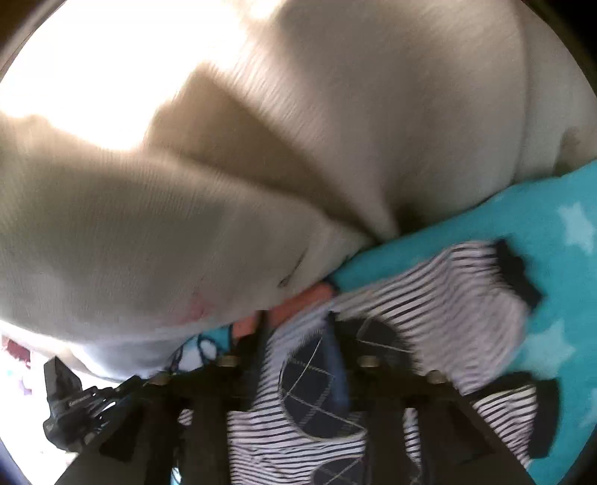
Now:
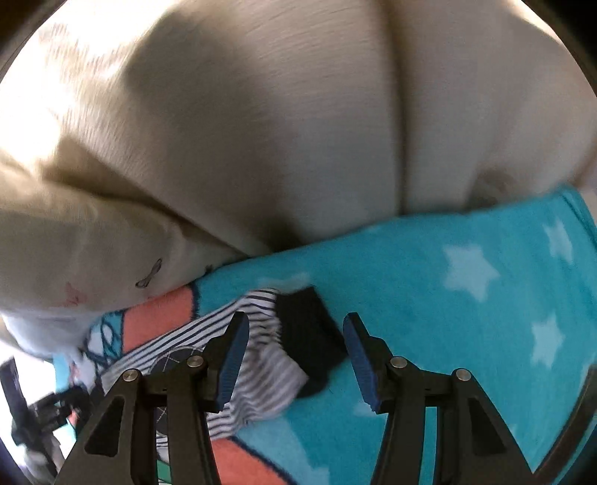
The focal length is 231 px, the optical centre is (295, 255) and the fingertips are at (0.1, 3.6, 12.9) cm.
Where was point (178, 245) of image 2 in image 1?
[323, 231]
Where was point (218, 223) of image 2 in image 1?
[370, 200]
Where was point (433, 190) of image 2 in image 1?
[534, 156]
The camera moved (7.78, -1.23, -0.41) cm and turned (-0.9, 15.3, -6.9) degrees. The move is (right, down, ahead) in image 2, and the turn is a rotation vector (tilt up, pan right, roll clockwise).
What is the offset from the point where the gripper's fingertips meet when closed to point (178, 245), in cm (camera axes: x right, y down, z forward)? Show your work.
In image 1: (323, 231)
Lens distortion: too large to triangulate
Depth by eye: about 18.2 cm
Right of the camera: about -10.2 cm
Down from the camera: about -0.9 cm
From the fingertips = (right, down, depth) - fingertips = (-10.2, -0.9, 18.2) - (0.1, 3.6, 12.9) = (-10.3, -4.5, 5.3) cm
Between the fingers? no
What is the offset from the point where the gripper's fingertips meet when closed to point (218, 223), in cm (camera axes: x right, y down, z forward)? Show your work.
In image 1: (370, 200)
Lens distortion: too large to triangulate
Depth by eye: about 17.5 cm
Right of the camera: about -6.2 cm
Down from the camera: about -2.5 cm
From the fingertips = (right, down, depth) - fingertips = (-6.2, -2.5, 17.5) - (0.1, 3.6, 12.9) = (-6.3, -6.1, 4.6) cm
Between the fingers? no
